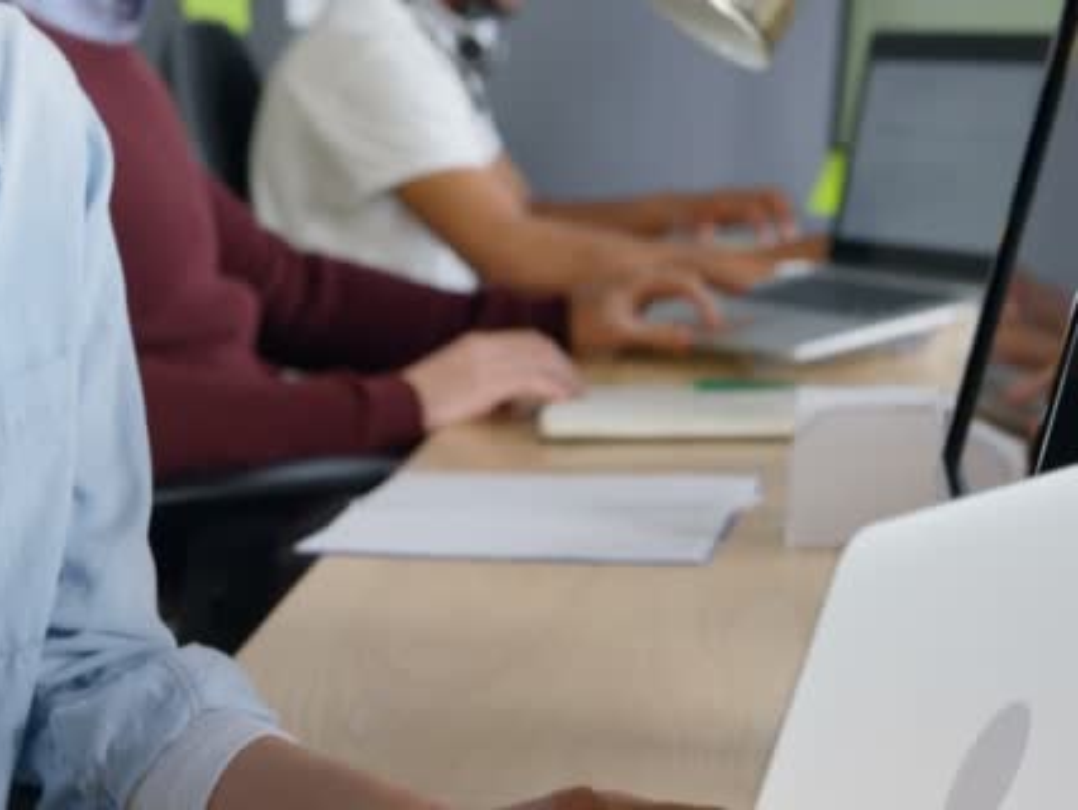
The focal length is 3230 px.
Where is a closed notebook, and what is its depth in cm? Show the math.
Location: (671, 413)
Opposite edges: (540, 416), (793, 411)
Apparent size = sqrt((793 - 540)**2 + (416 - 411)**2) = 253 px
Actual size ~ 18.2 cm
Distance = focal length * actual size / apparent size = 3230 * 18.2 / 253 = 232.4 cm
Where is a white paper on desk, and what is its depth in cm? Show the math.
Location: (542, 520)
Opposite edges: (299, 545), (755, 504)
Apparent size = sqrt((755 - 299)**2 + (545 - 504)**2) = 458 px
Actual size ~ 29.4 cm
Distance = focal length * actual size / apparent size = 3230 * 29.4 / 458 = 207.3 cm
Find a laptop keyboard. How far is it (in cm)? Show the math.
Location: (843, 297)
Opposite edges: (747, 294), (942, 299)
Apparent size = sqrt((942 - 747)**2 + (299 - 294)**2) = 195 px
Actual size ~ 16.2 cm
Distance = focal length * actual size / apparent size = 3230 * 16.2 / 195 = 268.3 cm
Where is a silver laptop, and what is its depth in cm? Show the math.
Location: (904, 201)
Opposite edges: (793, 358), (1021, 39)
Apparent size = sqrt((1021 - 793)**2 + (358 - 39)**2) = 392 px
Actual size ~ 33.1 cm
Distance = focal length * actual size / apparent size = 3230 * 33.1 / 392 = 272.7 cm
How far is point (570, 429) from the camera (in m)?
2.31
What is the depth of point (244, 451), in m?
2.35
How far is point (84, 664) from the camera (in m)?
1.80
